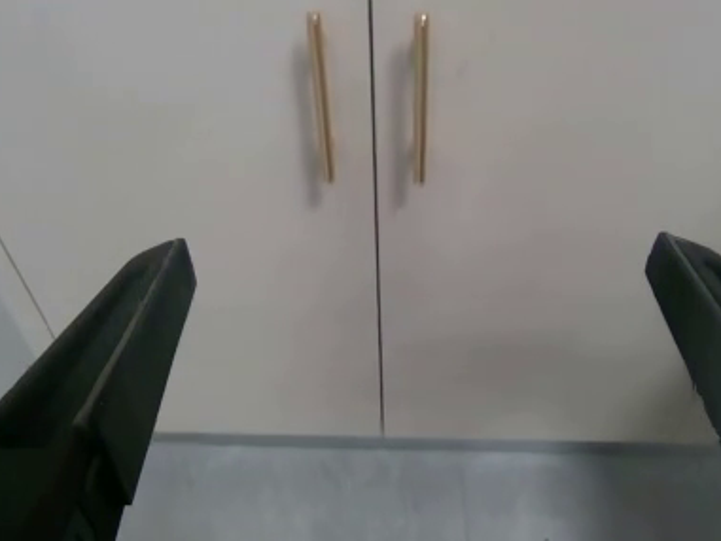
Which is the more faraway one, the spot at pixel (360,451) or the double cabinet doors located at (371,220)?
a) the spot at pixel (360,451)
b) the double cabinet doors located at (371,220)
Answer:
a
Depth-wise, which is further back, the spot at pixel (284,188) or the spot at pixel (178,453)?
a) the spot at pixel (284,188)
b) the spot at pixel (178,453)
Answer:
b
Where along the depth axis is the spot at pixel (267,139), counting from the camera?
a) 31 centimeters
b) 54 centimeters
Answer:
b
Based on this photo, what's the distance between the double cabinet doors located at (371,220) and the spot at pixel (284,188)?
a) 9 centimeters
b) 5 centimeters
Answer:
a
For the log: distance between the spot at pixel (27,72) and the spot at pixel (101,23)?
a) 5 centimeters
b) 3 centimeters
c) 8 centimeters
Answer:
c
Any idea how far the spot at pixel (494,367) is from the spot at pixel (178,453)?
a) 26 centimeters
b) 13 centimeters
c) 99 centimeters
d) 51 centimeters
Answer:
d
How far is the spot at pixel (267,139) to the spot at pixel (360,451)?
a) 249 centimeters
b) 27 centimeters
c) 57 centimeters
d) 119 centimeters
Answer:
c
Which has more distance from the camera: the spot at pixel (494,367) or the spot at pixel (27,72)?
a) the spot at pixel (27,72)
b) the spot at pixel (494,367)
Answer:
b
